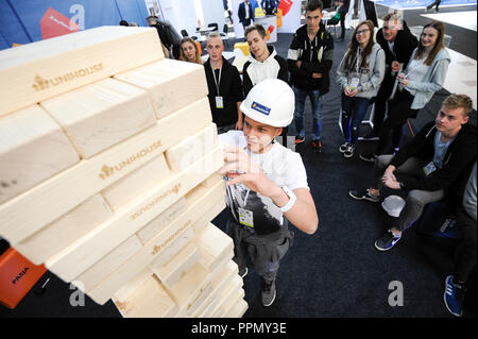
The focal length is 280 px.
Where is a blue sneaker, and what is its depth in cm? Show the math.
Pixel: (454, 297)
Opposite edges: (449, 275), (457, 316)
Span in the image = √((457 − 449)² + (316 − 275)²) = 42 px
Physical span ≈ 21.4 cm
Distance from the camera = focal length × physical span / span in the image = 280 × 21.4 / 42 = 142.7 cm
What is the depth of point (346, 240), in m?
2.267
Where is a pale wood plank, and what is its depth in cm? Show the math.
Pixel: (130, 218)
Opposite edges: (55, 273), (221, 154)
Span in the image = √((221 − 55)² + (273 − 154)²) = 204 px
Physical span ≈ 61.3 cm
Distance from the camera = focal length × physical span / span in the image = 280 × 61.3 / 204 = 84.1 cm
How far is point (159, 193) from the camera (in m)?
0.882
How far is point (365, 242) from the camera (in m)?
2.232
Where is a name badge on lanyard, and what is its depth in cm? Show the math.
Pixel: (217, 89)
Opposite edges: (211, 66), (220, 107)
Span in the image = √((220 − 211)² + (107 − 66)²) = 42 px
Physical span ≈ 39.0 cm
Distance from the camera = focal length × physical span / span in the image = 280 × 39.0 / 42 = 260.0 cm
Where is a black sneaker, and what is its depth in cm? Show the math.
Pixel: (363, 196)
Opposite edges: (348, 192), (379, 199)
Span in the image = √((379 − 348)² + (199 − 192)²) = 32 px
Physical span ≈ 29.4 cm
Distance from the camera = focal length × physical span / span in the image = 280 × 29.4 / 32 = 257.2 cm
